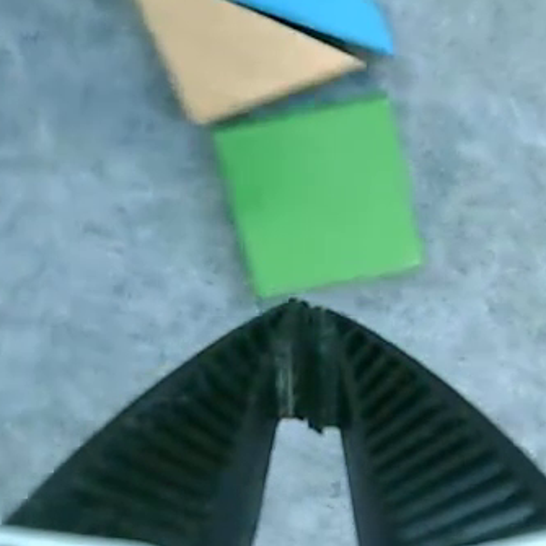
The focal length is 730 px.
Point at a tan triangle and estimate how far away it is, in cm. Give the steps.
Pixel: (233, 59)
Endpoints: (189, 117), (241, 6)
Span in the image = sqrt((241 - 189)^2 + (117 - 6)^2) = 123 px
Actual span ≈ 2.3 cm
Depth = focal length * actual span / span in the image = 730 * 2.3 / 123 = 13.7 cm
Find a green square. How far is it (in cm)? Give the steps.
Pixel: (317, 178)
Endpoints: (234, 214), (408, 179)
Span in the image = sqrt((408 - 234)^2 + (214 - 179)^2) = 177 px
Actual span ≈ 3.5 cm
Depth = focal length * actual span / span in the image = 730 * 3.5 / 177 = 14.4 cm
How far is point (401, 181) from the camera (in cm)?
14.5
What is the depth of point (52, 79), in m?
0.146
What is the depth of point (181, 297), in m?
0.159
